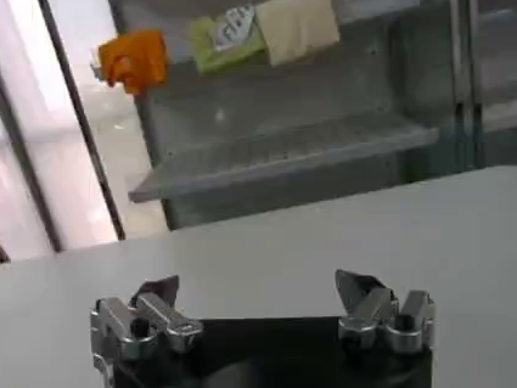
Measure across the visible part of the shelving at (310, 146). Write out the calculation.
Physical span ≈ 86.2 cm
Edge pixels: (145, 180), (417, 125)
Span in the image = √((417 - 145)² + (180 - 125)²) = 278 px
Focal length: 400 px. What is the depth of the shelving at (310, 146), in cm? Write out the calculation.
Distance = focal length · physical span / span in the image = 400 · 86.2 / 278 = 124.0 cm
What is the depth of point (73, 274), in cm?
58.1
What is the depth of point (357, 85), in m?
1.443
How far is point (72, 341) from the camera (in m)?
0.419
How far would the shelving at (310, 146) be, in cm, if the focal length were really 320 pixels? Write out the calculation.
Distance = focal length · physical span / span in the image = 320 · 86.2 / 278 = 99.2 cm
